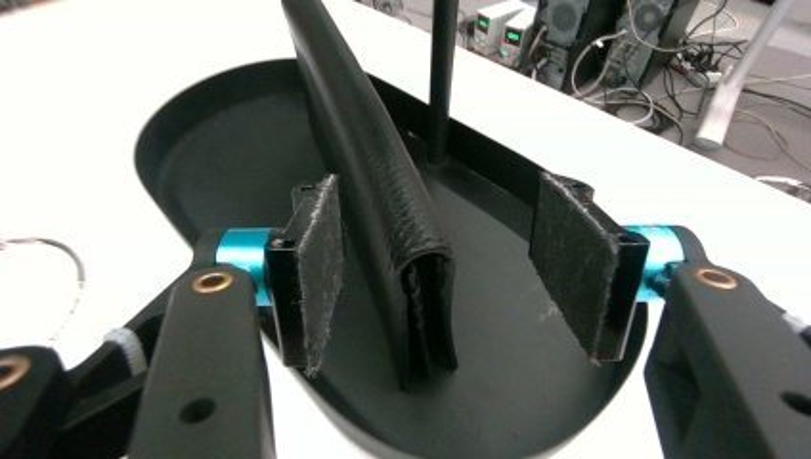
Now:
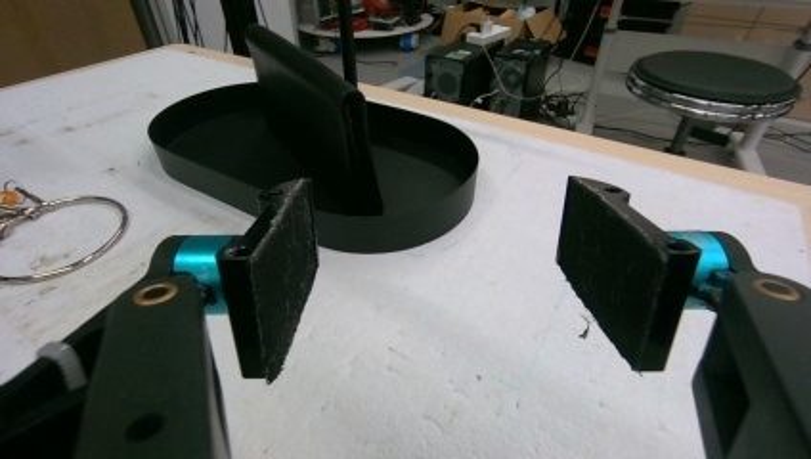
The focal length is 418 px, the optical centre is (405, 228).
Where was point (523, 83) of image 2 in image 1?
[662, 25]
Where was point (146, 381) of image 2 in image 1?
on the gripper
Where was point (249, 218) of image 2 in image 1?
hidden
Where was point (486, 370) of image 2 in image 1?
out of view
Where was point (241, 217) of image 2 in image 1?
hidden
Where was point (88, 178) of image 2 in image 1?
[56, 197]
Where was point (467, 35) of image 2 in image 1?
out of view
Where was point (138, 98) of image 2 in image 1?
[162, 51]
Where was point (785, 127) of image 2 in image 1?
out of view
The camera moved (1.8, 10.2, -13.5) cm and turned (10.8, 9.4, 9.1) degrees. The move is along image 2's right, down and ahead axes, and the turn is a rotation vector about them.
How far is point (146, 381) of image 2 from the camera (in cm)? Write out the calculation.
Match in image 1: it moves with the camera, so can't triangulate
Depth ≈ 5.2 cm
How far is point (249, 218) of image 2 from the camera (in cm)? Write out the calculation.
Match in image 1: hidden, so can't triangulate
Depth ≈ 29.5 cm
